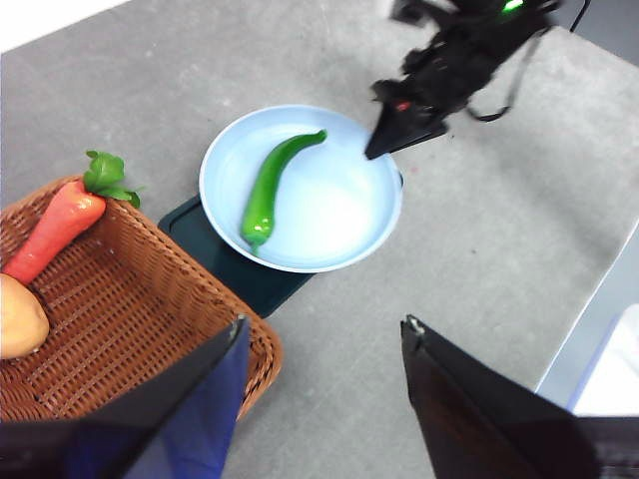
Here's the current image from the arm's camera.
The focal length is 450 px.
Could you tell me how far to the left or right the potato is from the fingers? Answer in a sentence. The horizontal offset in the image from the tool tip to the potato is 25.0 cm left.
The gripper needs to line up with the brown wicker basket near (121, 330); what side-to-side move does that take? Answer in a sentence. Laterally, the brown wicker basket lies away from the gripper tips by 18.9 cm left.
How far ahead of your fingertips is the brown wicker basket, counting only the way the gripper faces? Answer in a sentence. Only counting the approach direction, the brown wicker basket is forward of the fingertip plane by 24.8 cm.
The light-blue plate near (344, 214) within 61 cm of the fingers' ends? Yep.
Camera view: the long glossy green pepper left or right of the gripper? Answer in a sentence. Measured against the claw, the long glossy green pepper lies left.
How far in the gripper's pointing direction does the long glossy green pepper lie beyond the fingertips? Answer in a sentence. The forward offset of the long glossy green pepper from the gripper's fingertips along the gripper's pointing direction is 36.5 cm.
